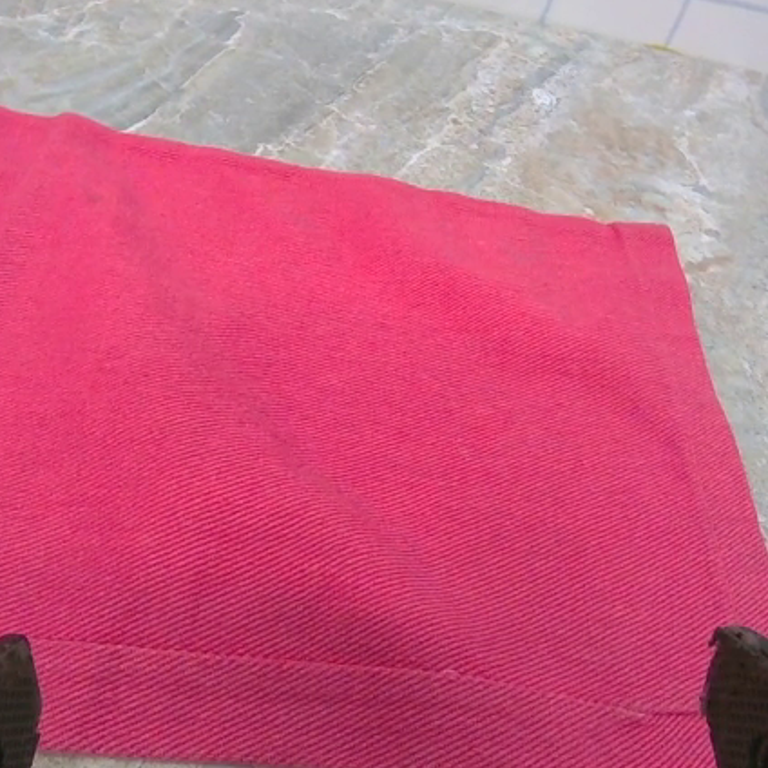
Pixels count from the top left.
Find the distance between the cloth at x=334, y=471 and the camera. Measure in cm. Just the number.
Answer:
19.1
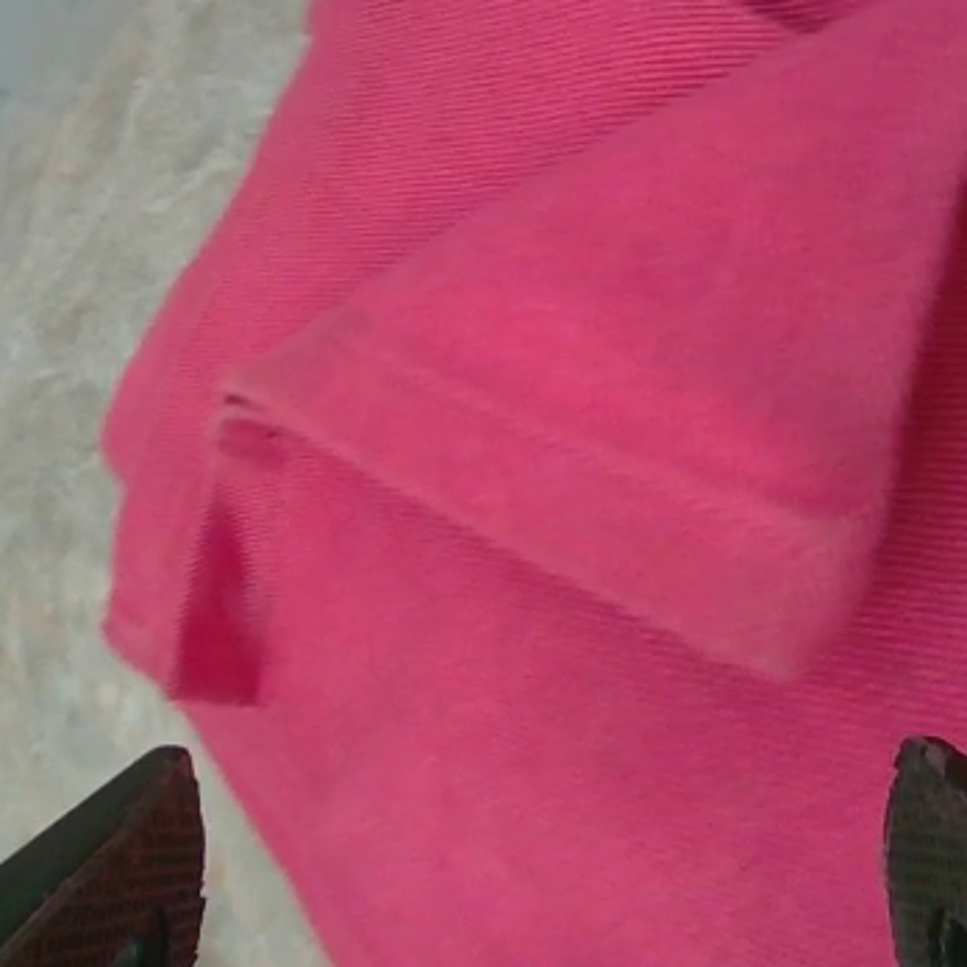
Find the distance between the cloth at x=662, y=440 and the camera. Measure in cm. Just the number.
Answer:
13.7
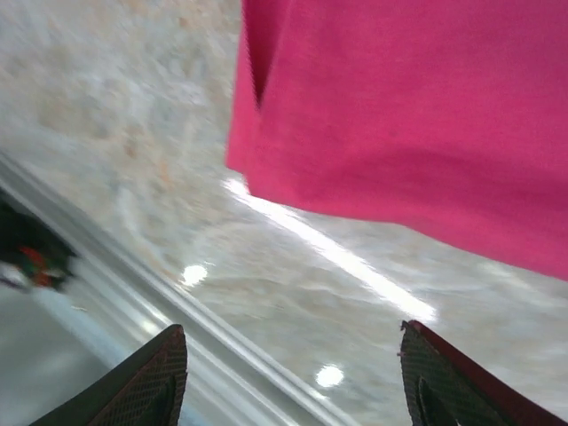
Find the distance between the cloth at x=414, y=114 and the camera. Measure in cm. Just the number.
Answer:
20.2
